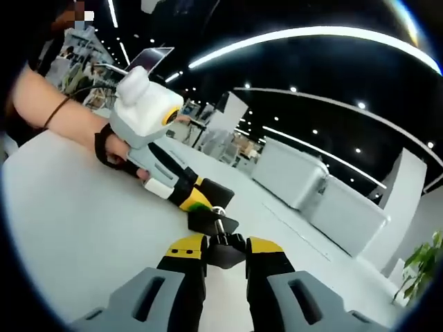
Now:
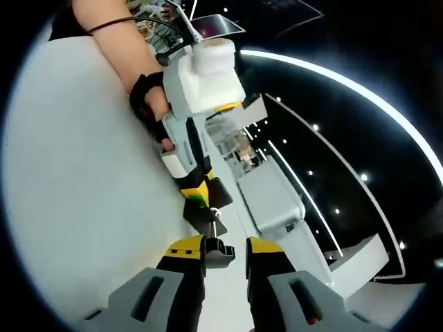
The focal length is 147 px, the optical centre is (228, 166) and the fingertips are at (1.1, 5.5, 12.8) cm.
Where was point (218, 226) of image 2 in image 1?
[226, 221]
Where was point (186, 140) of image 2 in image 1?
[157, 162]
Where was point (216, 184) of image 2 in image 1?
[208, 185]
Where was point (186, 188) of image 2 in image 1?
[182, 202]
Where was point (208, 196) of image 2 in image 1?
[207, 200]
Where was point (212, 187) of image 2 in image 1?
[206, 192]
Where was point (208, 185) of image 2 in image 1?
[201, 190]
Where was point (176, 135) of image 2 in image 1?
[143, 161]
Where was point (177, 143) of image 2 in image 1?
[148, 168]
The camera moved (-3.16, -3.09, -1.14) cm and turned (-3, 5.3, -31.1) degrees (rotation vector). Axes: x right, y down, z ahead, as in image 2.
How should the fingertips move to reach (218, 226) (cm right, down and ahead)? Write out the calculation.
In image 1: (226, 221)
Lens distortion: small
Corrected for the turn = (226, 221) rotated by (3, -5.3, 31.1) degrees = (187, 201)
Shift in x = 187 - 218 = -31 px
Pixels from centre = 187 - 228 = -41 px
Depth = (focal length · move right - pixels from centre · move ahead) / shift = (147 · (-3.16) - (-41) · (-1.14)) / (-31) = (-464.52 - 46.74) / (-31) = -511.26 / (-31) = 16.5 cm
Right of the camera ≈ -1.2 cm
Down from the camera ≈ 7.1 cm
Offset = (right, down, depth) - fingertips = (-1.2, 7.1, 16.5) - (1.1, 5.5, 12.8) = (-2.3, 1.6, 3.7) cm
Is that point where the fingertips would close? no
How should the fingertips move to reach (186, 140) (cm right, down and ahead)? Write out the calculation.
In image 1: (157, 162)
Lens distortion: too large to triangulate
Depth ≈ 15.6 cm
Right of the camera ≈ -4.7 cm
Down from the camera ≈ -2.9 cm
Offset = (right, down, depth) - fingertips = (-4.7, -2.9, 15.6) - (1.1, 5.5, 12.8) = (-5.8, -8.4, 2.8) cm
Is that point where the fingertips would close? no
